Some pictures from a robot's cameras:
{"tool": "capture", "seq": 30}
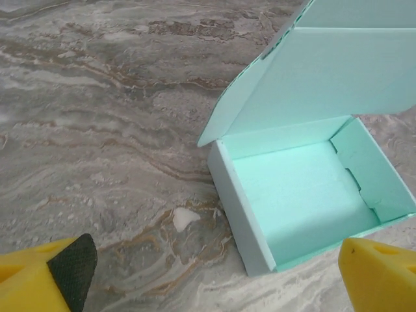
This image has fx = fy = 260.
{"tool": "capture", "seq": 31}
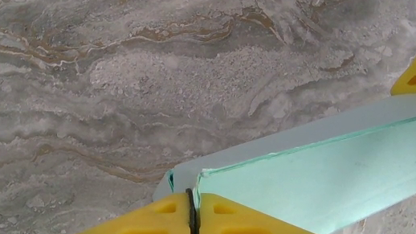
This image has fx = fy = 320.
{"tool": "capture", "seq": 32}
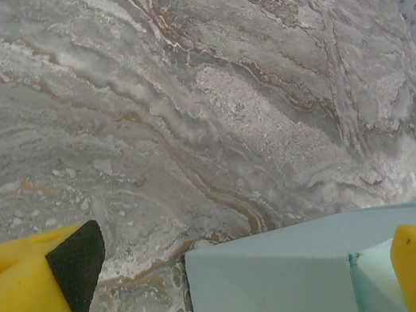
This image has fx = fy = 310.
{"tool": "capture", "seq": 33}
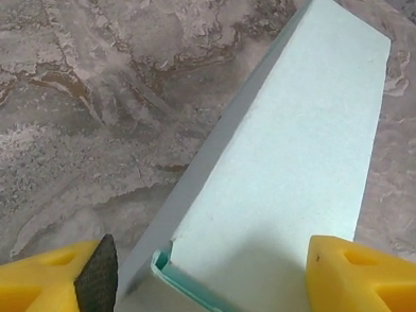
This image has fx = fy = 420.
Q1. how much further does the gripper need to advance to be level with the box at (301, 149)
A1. Approx. 3 cm.

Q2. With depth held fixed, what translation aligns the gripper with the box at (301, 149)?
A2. Correction is 3 cm to the right and 1 cm up.

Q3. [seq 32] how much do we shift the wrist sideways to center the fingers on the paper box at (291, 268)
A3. 2 cm to the right, approximately.

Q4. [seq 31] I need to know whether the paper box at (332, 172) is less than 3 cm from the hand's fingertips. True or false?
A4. False

